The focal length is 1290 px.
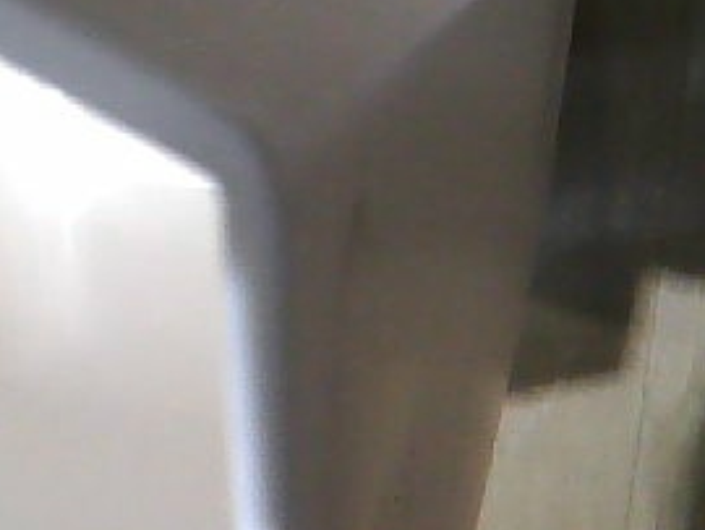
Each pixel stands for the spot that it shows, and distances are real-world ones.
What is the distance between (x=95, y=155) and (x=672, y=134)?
0.810 ft

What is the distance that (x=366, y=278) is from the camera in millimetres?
135

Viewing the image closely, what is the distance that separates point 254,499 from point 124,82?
0.097 ft

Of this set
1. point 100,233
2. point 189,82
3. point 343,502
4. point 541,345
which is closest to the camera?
point 189,82

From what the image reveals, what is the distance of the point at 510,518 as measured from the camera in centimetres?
62.4

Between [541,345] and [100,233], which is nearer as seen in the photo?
[100,233]

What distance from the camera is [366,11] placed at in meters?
0.152

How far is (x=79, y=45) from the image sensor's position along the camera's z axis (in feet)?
0.293

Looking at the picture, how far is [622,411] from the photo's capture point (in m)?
0.598

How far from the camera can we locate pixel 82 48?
0.089 metres

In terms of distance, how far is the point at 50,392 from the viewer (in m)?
0.372

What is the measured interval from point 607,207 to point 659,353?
70 mm

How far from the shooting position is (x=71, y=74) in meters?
0.089

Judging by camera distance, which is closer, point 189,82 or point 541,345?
point 189,82

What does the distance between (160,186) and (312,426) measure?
46.6 centimetres

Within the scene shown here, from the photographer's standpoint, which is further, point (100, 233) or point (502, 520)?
point (502, 520)

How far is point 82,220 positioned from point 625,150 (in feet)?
0.761

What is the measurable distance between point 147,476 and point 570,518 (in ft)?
1.083

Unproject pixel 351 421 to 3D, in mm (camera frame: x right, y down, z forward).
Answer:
(0, 15, 127)

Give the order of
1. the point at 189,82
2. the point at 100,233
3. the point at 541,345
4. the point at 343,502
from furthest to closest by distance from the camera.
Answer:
the point at 541,345, the point at 100,233, the point at 343,502, the point at 189,82

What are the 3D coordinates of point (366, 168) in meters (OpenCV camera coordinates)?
(0.001, -0.009, 0.126)

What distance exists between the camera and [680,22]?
1.779ft

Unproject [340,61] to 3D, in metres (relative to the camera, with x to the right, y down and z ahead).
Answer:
(-0.001, -0.019, 0.122)
